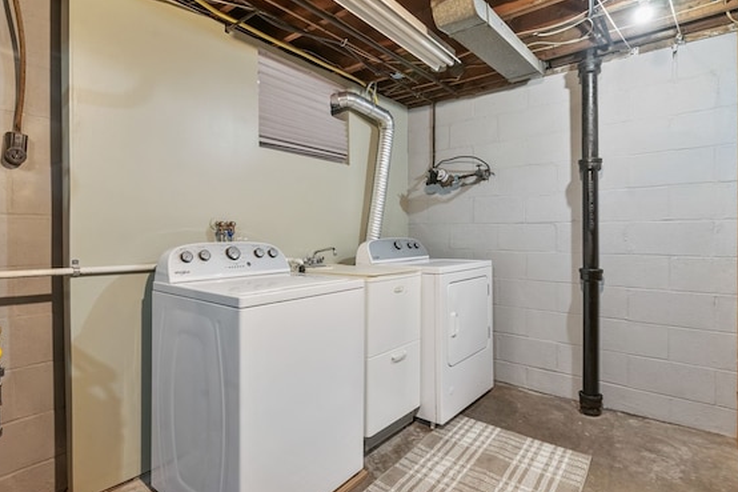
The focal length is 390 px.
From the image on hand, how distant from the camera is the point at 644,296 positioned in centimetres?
250

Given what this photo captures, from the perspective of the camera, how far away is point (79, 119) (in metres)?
1.68

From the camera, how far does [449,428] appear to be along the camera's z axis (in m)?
2.39

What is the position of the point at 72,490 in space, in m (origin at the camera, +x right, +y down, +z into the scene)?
(-1.28, 1.05, 1.69)

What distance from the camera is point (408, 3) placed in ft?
7.00

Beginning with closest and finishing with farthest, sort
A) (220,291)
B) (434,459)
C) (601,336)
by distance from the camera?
1. (220,291)
2. (434,459)
3. (601,336)

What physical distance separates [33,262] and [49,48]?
3.13ft

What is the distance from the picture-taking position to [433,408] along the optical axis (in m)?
2.37

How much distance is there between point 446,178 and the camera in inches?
125

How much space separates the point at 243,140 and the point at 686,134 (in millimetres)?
2681

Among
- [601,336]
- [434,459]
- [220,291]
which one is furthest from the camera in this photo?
[601,336]

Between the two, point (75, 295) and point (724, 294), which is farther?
point (724, 294)

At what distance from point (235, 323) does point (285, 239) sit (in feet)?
3.92

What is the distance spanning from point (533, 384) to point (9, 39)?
11.8 feet

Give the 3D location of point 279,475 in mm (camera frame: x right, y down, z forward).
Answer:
(-349, 887, 1513)

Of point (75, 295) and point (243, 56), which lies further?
point (243, 56)

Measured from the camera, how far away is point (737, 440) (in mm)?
2208

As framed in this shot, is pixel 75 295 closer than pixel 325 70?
Yes

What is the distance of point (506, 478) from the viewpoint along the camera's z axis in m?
1.92

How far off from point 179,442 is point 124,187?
3.85 feet

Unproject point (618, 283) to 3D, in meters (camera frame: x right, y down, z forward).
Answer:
(1.67, 0.25, 2.59)

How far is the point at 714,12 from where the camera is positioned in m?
2.10

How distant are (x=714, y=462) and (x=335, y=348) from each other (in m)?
2.08
